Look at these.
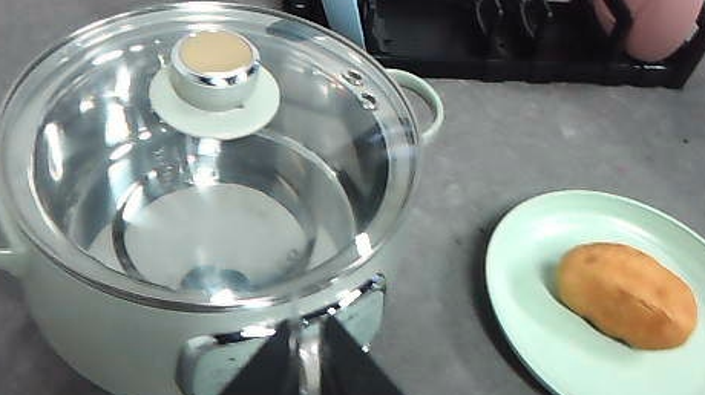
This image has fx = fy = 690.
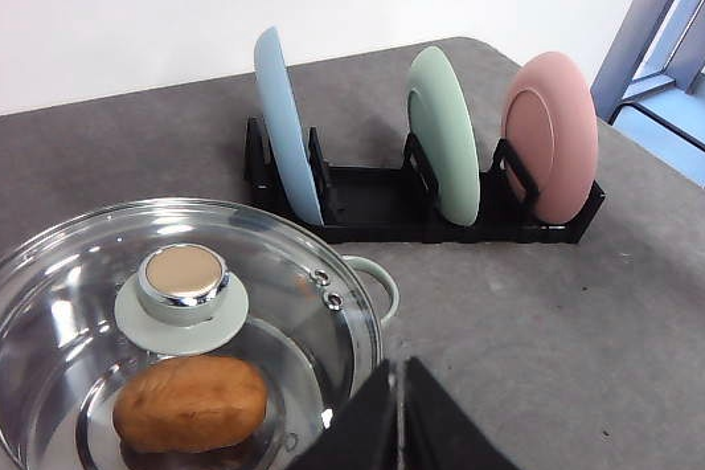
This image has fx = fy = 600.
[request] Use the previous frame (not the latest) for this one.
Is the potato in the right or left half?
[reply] right
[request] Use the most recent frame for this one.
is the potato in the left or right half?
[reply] left
